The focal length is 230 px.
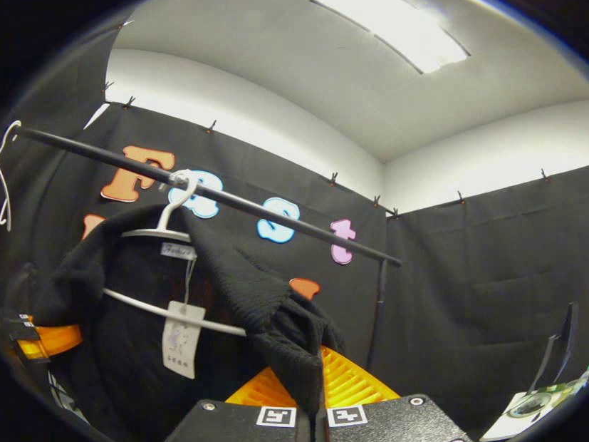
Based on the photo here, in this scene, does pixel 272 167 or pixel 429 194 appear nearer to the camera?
pixel 272 167

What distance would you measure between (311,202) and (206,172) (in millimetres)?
562

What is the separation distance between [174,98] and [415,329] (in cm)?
278.3

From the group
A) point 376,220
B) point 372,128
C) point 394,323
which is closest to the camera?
point 394,323

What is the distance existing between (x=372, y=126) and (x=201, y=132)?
2.30 m

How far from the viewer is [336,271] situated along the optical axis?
1088mm

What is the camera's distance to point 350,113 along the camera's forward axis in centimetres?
251.0

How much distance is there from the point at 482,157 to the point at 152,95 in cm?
337.3

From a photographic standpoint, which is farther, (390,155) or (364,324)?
(390,155)

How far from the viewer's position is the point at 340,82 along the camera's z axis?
210.6cm

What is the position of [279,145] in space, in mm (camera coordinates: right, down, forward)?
(-161, -886, 2236)

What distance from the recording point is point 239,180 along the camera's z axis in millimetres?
1063

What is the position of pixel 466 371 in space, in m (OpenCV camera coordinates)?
(0.835, 0.810, 0.618)

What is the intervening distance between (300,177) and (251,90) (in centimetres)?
181.4

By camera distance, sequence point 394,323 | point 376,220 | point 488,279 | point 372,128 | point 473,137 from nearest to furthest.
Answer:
1. point 488,279
2. point 394,323
3. point 376,220
4. point 473,137
5. point 372,128

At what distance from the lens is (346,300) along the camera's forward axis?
3.515ft

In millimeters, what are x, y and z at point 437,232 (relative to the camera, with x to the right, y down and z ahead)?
(834, 59, 1135)

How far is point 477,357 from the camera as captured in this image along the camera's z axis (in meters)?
0.62

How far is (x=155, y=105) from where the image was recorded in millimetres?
1511

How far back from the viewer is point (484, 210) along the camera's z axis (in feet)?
3.09

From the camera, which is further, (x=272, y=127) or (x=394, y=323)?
(x=272, y=127)

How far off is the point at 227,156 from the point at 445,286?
1374mm

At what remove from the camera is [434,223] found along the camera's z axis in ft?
3.86
